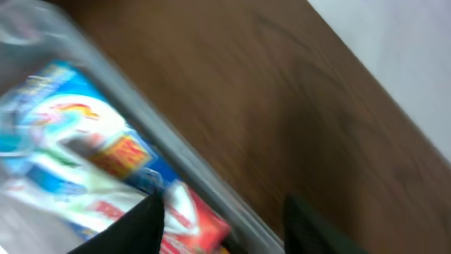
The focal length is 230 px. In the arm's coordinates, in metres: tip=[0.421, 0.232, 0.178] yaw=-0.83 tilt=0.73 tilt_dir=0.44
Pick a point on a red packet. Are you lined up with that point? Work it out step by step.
Red packet: pixel (196, 229)
Where the gripper would land, going straight down: (186, 197)
Error right in the image ≈ 0.012 m
Error up in the image ≈ -0.031 m
Image right, in the arm's axes = (cos(yaw), sin(yaw)) = (cos(-0.83), sin(-0.83)) = (0.675, -0.738)
Image up, in the arm's axes = (-sin(yaw), cos(yaw)) = (0.738, 0.675)
Move = error right * image right + error up * image up = 0.012 * (0.675, -0.738) + (-0.031) * (0.738, 0.675) = (-0.015, -0.030) m
Target = tip + move = (0.421, 0.232) + (-0.015, -0.030) = (0.406, 0.202) m
Distance to move = sqrt((-0.015)^2 + (-0.030)^2) = 0.034 m
Lined up (within 0.02 m)? 0.034 >= 0.02, so no
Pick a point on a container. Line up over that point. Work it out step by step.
Container: pixel (41, 37)
Where the gripper would land, going straight down: (186, 197)
Error right in the image ≈ -0.162 m
Error up in the image ≈ 0.163 m
Image right, in the arm's axes = (cos(yaw), sin(yaw)) = (cos(-0.83), sin(-0.83)) = (0.675, -0.738)
Image up, in the arm's axes = (-sin(yaw), cos(yaw)) = (0.738, 0.675)
Move = error right * image right + error up * image up = -0.162 * (0.675, -0.738) + 0.163 * (0.738, 0.675) = (0.011, 0.230) m
Target = tip + move = (0.421, 0.232) + (0.011, 0.230) = (0.432, 0.462) m
Distance to move = sqrt(0.011^2 + 0.230^2) = 0.230 m
Lined up before the move (within 0.02 m)? 0.230 >= 0.02, so no
